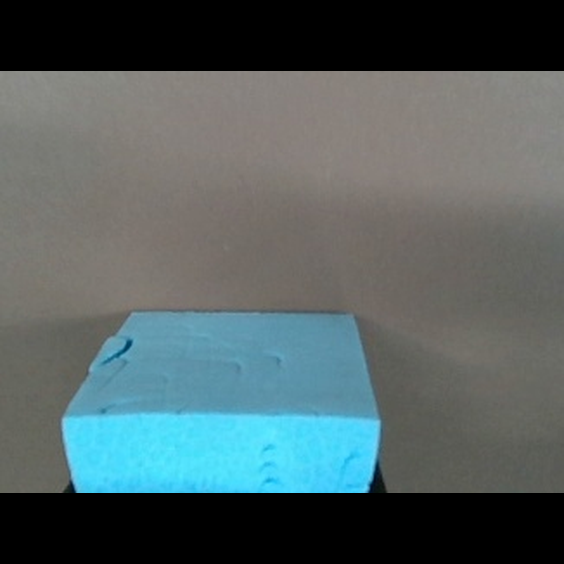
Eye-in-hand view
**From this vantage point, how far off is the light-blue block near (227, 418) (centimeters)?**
12.8 cm

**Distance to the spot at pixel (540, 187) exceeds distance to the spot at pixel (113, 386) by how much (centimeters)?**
3.6 cm

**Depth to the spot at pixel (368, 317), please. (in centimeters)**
18.5 cm

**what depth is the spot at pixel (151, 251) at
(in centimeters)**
18.0 cm

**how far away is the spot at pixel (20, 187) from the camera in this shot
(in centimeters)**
17.5 cm

